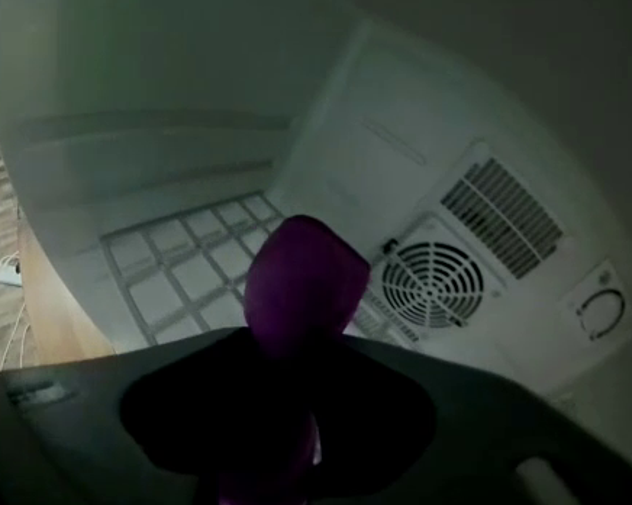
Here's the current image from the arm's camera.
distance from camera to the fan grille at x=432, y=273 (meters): 0.163
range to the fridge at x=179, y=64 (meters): 0.065
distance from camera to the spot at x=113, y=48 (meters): 0.039
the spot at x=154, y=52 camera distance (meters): 0.053
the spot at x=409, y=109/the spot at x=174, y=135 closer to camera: spot at x=174, y=135
